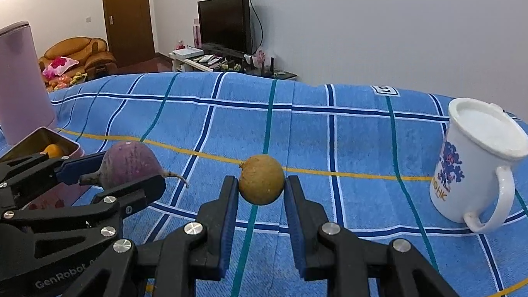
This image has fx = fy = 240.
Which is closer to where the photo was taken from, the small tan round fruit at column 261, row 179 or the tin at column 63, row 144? The small tan round fruit
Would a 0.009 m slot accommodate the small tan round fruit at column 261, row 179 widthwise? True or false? False
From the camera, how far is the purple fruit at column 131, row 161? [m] 0.138 m
